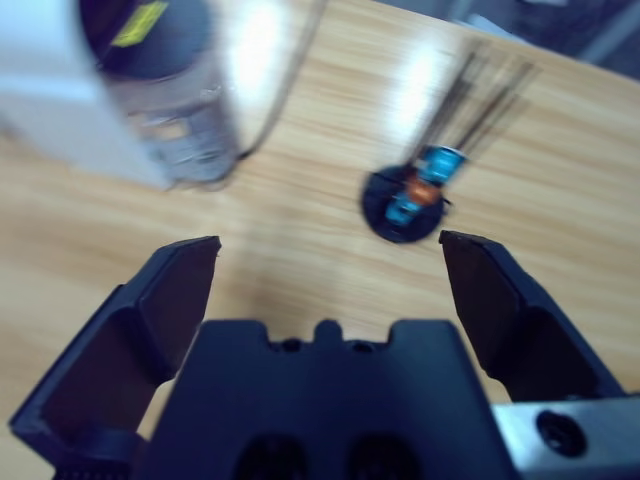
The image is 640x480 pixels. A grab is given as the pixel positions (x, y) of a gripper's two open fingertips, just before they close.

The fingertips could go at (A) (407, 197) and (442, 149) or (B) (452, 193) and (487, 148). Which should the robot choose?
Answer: A

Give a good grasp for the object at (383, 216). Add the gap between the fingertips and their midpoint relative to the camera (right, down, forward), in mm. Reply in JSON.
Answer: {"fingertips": [[394, 151], [475, 191]], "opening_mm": 80, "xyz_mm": [96, -74, 269]}

